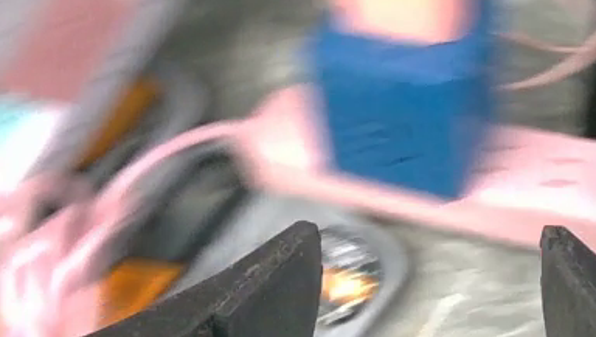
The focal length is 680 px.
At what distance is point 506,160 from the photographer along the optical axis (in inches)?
10.56

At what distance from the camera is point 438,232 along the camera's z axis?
32.6cm

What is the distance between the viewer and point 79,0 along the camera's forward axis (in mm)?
291

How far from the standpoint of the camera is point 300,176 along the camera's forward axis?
300 mm

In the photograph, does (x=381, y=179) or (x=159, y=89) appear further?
(x=159, y=89)

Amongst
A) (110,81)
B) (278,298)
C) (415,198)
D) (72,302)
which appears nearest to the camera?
(278,298)

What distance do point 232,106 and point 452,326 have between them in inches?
6.34

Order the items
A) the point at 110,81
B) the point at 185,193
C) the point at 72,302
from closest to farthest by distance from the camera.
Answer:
the point at 72,302 < the point at 110,81 < the point at 185,193

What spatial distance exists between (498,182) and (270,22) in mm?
167

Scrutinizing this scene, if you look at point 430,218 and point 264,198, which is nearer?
point 430,218

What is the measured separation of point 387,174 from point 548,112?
0.108 meters

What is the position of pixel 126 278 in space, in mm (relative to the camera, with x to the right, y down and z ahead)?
(-77, 51, 340)

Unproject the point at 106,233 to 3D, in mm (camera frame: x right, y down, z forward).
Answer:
(-81, 28, 322)

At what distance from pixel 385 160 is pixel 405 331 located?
10.5cm

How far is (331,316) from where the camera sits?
33.3cm

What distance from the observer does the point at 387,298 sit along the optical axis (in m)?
0.328

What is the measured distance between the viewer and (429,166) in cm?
25.2

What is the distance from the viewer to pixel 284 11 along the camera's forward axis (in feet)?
1.217

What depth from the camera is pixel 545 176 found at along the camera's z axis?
0.258 metres

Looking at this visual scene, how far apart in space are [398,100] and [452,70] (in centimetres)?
2.3

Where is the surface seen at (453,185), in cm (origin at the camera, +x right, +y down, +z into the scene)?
(6.0, 0.7, 25.4)

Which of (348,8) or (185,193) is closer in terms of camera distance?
(348,8)

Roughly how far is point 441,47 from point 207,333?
0.164 m
